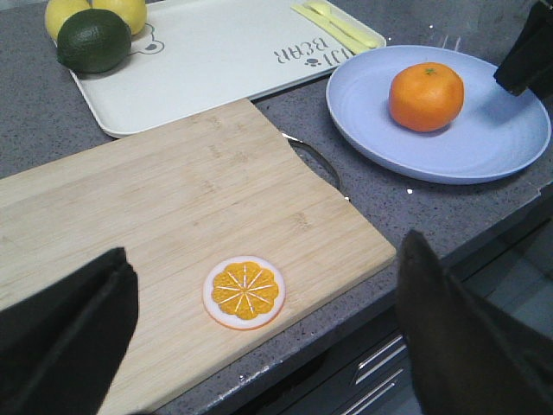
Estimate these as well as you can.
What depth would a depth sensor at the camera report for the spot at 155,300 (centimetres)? Around 29.7 centimeters.
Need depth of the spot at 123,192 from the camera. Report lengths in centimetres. Around 36.3 centimeters.
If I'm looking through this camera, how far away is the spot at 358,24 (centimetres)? Around 59.3 centimeters.
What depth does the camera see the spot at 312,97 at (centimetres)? Around 49.6 centimeters.
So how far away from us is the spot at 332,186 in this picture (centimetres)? Around 37.6 centimeters.
